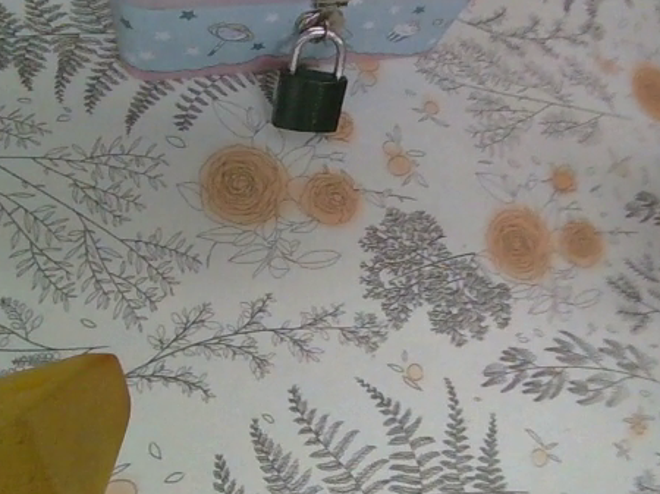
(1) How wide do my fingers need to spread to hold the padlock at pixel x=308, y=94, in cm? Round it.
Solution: 3 cm
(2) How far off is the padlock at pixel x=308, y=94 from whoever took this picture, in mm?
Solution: 268 mm
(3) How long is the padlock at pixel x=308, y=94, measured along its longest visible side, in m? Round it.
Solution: 0.05 m
